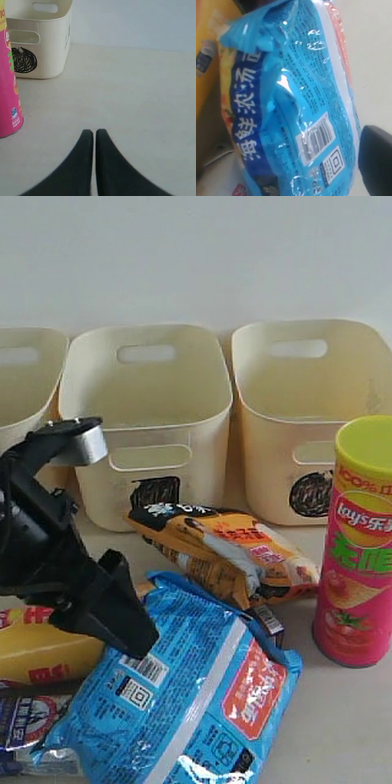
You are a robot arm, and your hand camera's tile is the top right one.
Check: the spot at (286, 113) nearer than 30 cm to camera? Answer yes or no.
Yes
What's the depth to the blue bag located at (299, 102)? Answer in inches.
5.7 in
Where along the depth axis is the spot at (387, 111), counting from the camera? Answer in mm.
322 mm
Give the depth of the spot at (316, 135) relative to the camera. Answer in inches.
6.0 in
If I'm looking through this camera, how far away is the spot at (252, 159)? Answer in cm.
13.8 cm
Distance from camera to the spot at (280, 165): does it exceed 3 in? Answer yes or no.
Yes
